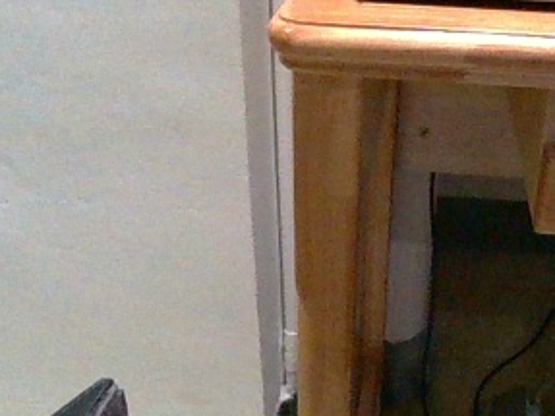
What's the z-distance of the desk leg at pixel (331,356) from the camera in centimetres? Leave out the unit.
48.6
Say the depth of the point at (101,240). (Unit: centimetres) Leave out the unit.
84.0
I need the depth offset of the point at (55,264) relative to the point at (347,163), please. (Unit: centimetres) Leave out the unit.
44.9
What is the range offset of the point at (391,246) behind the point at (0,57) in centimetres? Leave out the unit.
24.0
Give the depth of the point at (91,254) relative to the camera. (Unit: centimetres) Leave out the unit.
85.0
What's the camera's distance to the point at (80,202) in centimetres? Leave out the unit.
82.2
